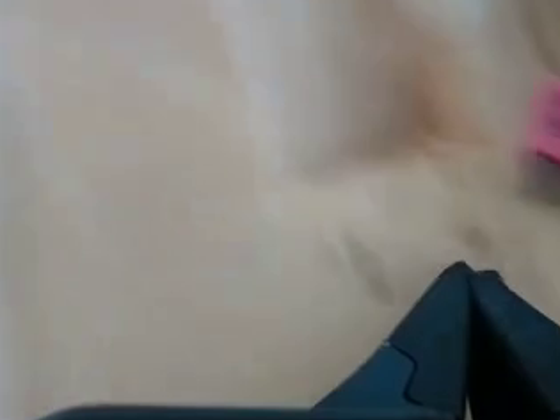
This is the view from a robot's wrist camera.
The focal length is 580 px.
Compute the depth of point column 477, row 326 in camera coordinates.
8.3 cm, roughly.
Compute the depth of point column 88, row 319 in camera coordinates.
11.2 cm, roughly.
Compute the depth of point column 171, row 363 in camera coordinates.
10.8 cm, roughly.
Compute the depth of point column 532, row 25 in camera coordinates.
12.2 cm, roughly.
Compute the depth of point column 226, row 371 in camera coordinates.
10.7 cm, roughly.
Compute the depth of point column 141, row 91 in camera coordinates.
12.6 cm, roughly.
